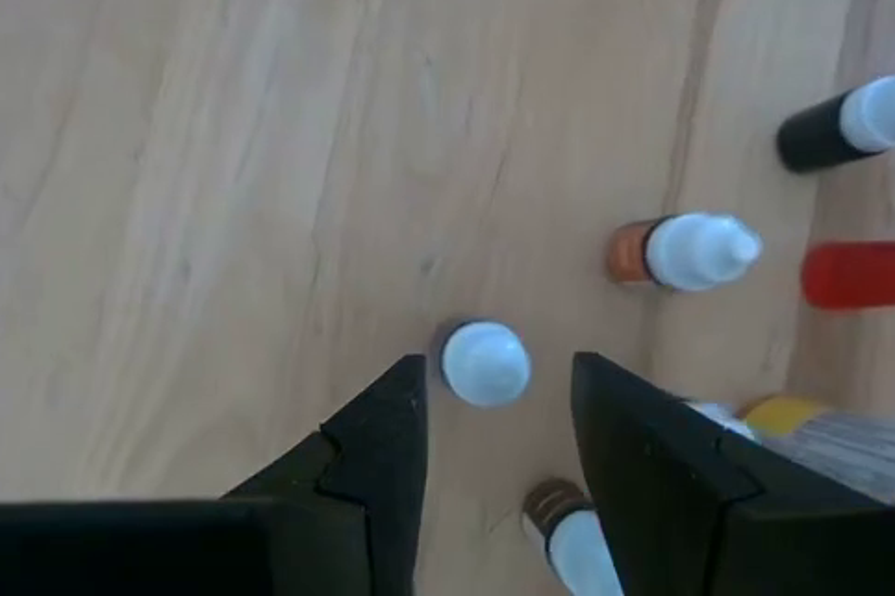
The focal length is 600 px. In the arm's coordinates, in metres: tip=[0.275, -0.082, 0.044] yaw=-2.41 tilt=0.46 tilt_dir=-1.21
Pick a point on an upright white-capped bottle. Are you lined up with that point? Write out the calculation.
Upright white-capped bottle: at (486, 365)
Going straight down, the gripper lands at: (460, 360)
Gap right in the picture ≈ 0.006 m
Gap up in the picture ≈ 0.000 m
Picture right, in the arm's axes = (cos(yaw), sin(yaw)) = (cos(-2.41), sin(-2.41)) = (-0.744, -0.668)
Picture up, in the arm's axes = (-sin(yaw), cos(yaw)) = (0.668, -0.744)
Move = gap right × picture right + gap up × picture up = 0.006 × (-0.744, -0.668) + 0.000 × (0.668, -0.744) = (-0.004, -0.004) m
New position = tip + move = (0.275, -0.082) + (-0.004, -0.004) = (0.271, -0.086) m
Length of the move = √((-0.004)² + (-0.004)²) = 0.006 m
Lined up (within 0.02 m)? 0.006 < 0.02, so yes
